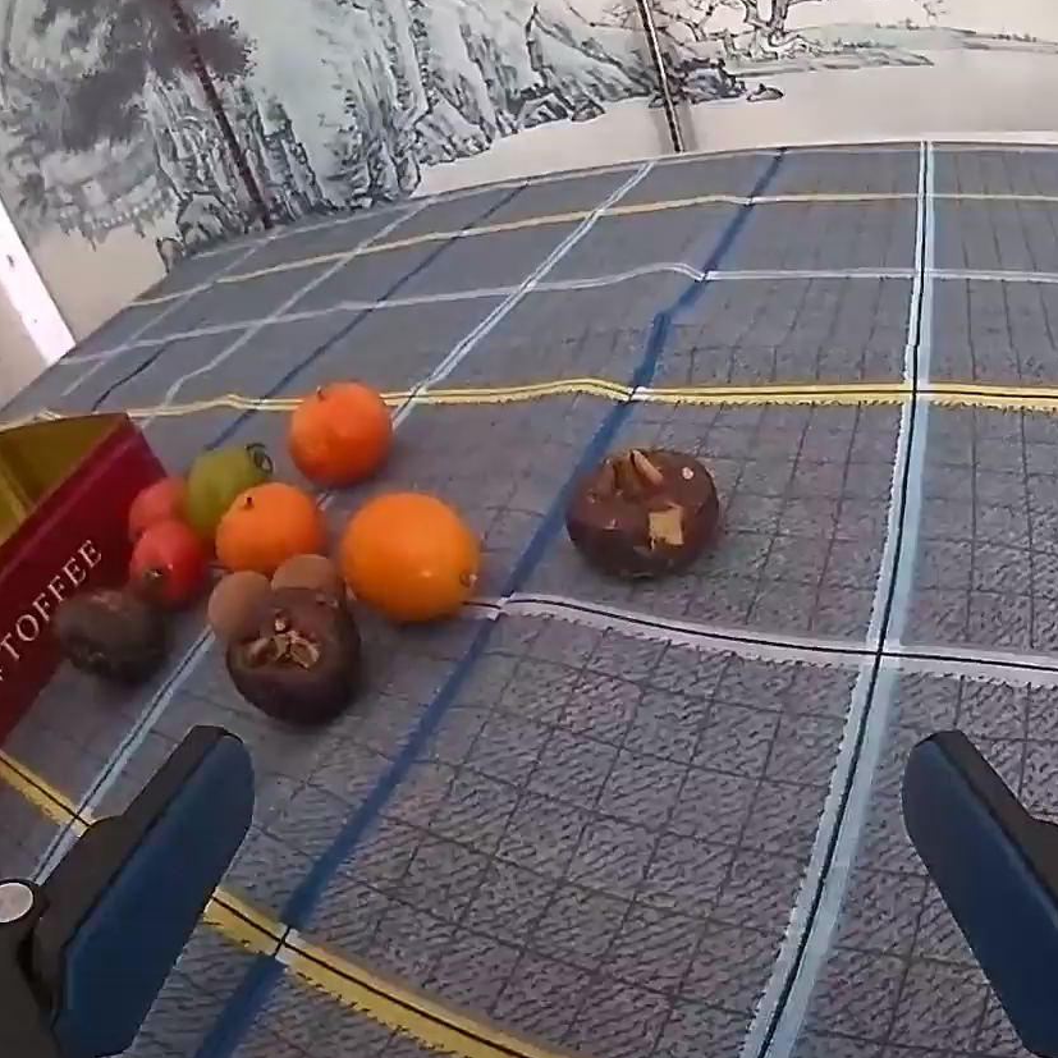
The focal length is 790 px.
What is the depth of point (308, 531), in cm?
24.6
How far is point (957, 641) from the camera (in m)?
0.169
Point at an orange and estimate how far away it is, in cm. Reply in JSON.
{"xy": [404, 553], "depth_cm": 20.9}
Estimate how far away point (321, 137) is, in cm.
77.5
